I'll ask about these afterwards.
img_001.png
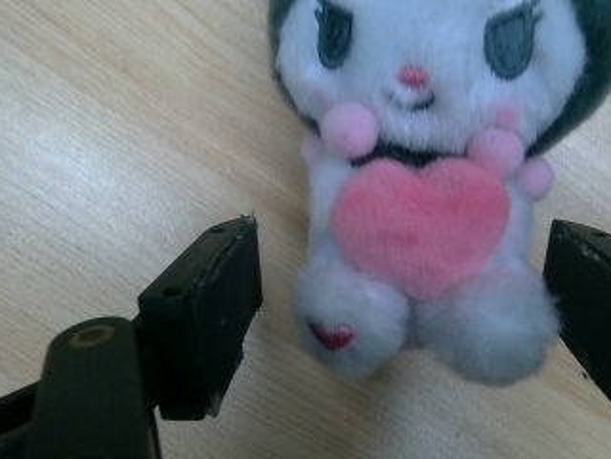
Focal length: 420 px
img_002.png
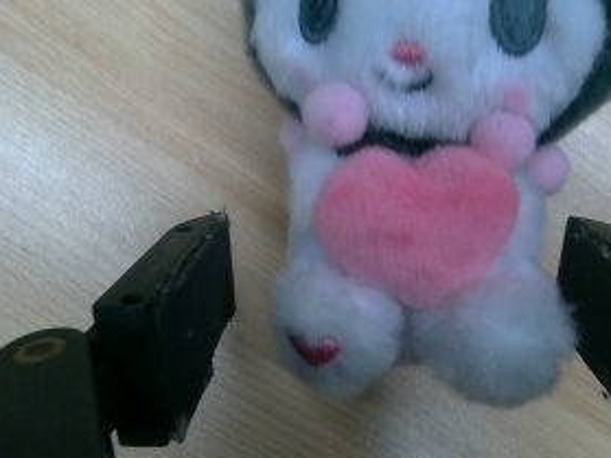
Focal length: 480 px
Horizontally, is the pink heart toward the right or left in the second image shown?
Right
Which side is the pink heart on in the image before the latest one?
Right
